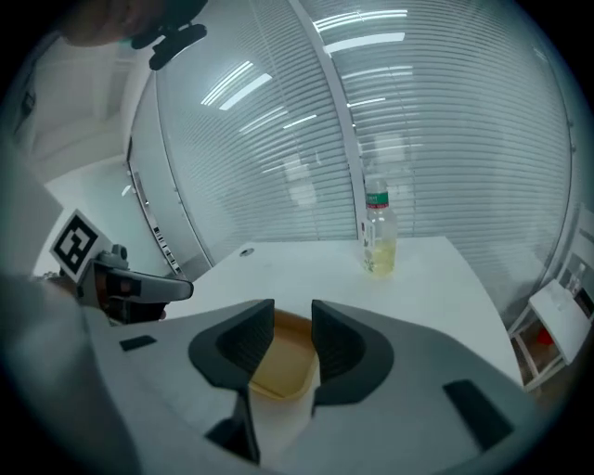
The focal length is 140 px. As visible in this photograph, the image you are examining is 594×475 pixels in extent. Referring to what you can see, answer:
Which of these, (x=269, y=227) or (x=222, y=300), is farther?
(x=269, y=227)

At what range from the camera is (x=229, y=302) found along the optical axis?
0.314 metres

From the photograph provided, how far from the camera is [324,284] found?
307 millimetres

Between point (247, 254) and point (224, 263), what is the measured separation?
102mm

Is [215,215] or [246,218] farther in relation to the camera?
[215,215]

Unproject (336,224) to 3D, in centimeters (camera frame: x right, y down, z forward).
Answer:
(13.6, -3.6, 48.0)

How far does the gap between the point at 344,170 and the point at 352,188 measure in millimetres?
61

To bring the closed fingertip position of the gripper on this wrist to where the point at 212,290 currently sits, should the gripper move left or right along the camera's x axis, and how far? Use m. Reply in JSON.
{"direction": "left", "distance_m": 0.252}

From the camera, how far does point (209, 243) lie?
88.1 cm

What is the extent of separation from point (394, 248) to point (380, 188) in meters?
0.130

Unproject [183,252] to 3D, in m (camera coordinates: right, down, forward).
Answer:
(-1.172, 0.181, 1.202)

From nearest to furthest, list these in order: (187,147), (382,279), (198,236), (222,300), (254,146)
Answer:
1. (382,279)
2. (222,300)
3. (254,146)
4. (187,147)
5. (198,236)

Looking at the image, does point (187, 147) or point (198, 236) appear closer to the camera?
point (187, 147)

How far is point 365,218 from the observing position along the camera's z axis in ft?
0.830

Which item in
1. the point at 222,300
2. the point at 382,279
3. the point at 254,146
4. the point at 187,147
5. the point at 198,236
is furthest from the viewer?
the point at 198,236

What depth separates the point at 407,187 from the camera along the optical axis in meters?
0.334

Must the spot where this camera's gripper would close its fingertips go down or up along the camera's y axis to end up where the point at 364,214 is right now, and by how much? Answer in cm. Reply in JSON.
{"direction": "up", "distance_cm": 11.4}

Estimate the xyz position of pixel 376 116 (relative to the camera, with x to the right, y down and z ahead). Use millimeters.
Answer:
(214, -323, 283)

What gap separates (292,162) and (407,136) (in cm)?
35.9

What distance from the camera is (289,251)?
1.589ft

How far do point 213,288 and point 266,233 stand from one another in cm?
32.5

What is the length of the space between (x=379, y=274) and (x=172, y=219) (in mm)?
1530

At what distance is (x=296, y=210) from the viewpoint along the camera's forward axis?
52.0 centimetres

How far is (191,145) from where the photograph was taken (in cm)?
58.0

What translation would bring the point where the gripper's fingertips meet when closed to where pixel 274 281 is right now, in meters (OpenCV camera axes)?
(-0.055, 0.070, 0.251)

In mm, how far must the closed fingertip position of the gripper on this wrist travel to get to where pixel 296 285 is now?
230

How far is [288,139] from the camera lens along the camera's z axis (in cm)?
41.5
